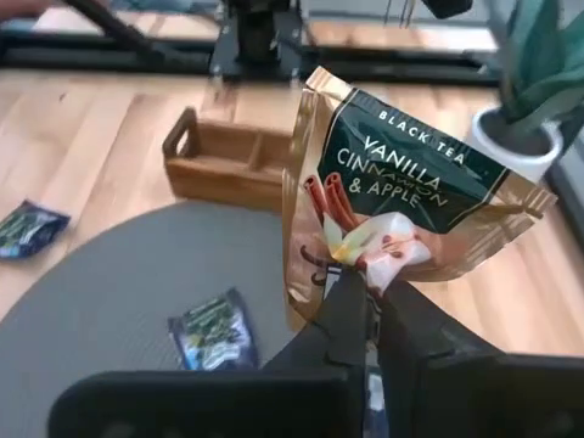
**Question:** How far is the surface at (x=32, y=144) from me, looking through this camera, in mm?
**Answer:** 489 mm

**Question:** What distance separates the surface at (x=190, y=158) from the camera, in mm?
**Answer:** 446 mm

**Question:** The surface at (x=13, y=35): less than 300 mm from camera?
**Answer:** no

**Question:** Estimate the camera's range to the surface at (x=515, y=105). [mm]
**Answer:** 360 mm

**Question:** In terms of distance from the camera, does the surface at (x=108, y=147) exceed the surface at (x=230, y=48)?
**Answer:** no

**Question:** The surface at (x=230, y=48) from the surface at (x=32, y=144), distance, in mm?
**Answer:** 286 mm

